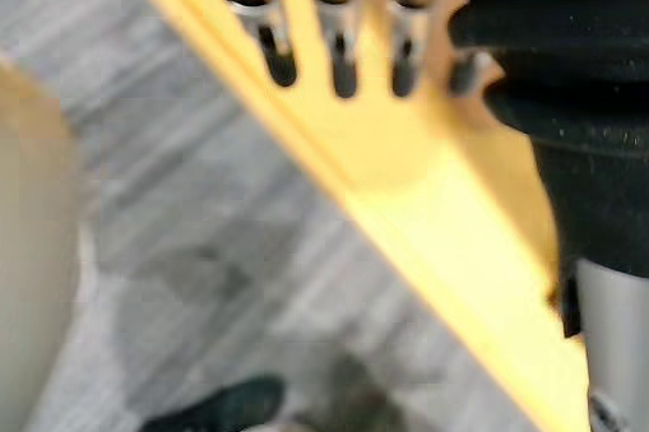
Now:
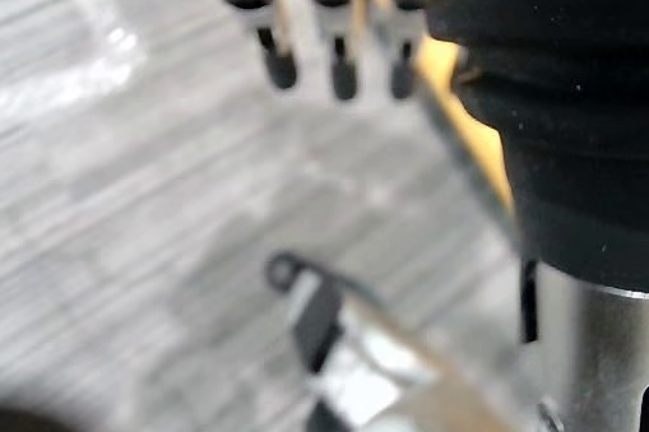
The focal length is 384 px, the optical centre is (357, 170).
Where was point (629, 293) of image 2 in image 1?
on the gripper
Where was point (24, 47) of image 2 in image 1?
out of view
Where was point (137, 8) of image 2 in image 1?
out of view
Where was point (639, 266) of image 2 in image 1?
on the gripper
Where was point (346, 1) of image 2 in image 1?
on the gripper
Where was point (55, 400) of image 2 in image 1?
out of view
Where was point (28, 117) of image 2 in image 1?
out of view
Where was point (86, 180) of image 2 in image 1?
out of view
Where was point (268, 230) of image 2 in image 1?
out of view
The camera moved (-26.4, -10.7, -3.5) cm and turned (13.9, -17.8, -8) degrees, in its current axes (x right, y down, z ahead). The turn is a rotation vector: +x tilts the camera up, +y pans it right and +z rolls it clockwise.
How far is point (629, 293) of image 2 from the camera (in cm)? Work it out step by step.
Match in image 1: it moves with the camera, so can't triangulate
Estimated depth ≈ 6.7 cm
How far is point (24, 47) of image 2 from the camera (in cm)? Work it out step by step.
Match in image 1: out of view, so can't triangulate
Estimated depth ≈ 54.7 cm
